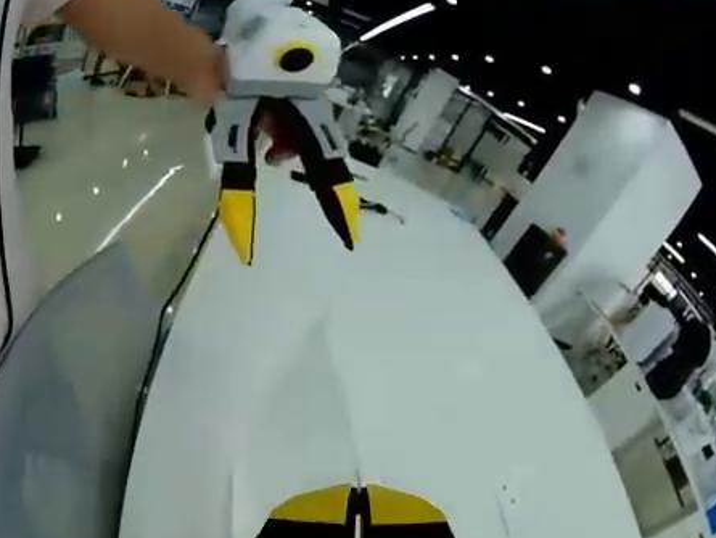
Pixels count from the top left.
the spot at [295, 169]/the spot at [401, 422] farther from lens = spot at [295, 169]
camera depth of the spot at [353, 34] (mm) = 5143
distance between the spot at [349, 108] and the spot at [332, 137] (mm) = 5461
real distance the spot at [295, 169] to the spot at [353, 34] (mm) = 5537
